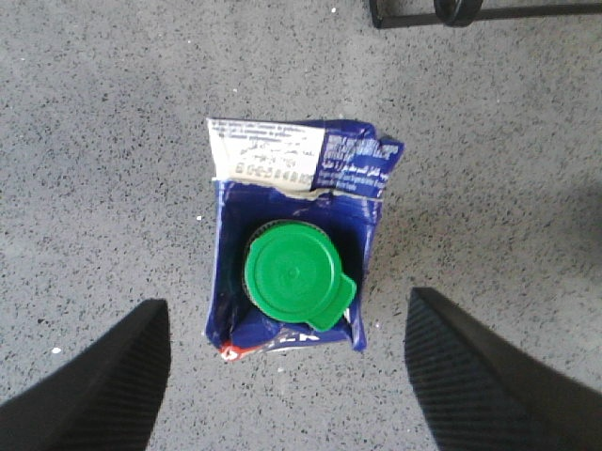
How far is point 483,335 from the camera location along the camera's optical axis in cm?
8.8

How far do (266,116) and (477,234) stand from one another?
0.190 metres

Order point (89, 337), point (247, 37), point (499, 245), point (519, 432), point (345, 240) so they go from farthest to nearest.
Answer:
point (247, 37)
point (499, 245)
point (89, 337)
point (345, 240)
point (519, 432)

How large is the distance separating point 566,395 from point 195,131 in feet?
1.083

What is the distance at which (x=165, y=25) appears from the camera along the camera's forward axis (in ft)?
1.252

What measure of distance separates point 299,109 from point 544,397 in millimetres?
325

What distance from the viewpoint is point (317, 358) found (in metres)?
0.331

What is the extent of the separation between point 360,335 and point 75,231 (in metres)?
0.262

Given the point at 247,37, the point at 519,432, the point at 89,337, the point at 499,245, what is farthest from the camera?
the point at 247,37

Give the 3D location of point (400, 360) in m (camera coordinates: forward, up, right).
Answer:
(0.335, -0.113, 0.071)

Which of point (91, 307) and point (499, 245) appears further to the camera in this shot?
point (499, 245)

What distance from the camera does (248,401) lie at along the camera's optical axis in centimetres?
32.2

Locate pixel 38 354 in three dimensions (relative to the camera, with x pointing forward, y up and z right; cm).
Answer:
(32.0, -10.3, -18.1)

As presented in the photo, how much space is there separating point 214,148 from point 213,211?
0.670 ft

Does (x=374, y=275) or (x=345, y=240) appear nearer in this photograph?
(x=345, y=240)

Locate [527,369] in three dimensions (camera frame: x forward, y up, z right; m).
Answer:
(0.077, -0.027, 0.037)

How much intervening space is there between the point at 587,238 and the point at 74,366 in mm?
389

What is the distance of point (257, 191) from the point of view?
154 millimetres

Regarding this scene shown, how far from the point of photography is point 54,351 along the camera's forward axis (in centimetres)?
32.1

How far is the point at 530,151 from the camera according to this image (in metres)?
0.380

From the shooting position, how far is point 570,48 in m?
0.406

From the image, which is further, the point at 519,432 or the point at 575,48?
the point at 575,48

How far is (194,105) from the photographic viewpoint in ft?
1.208
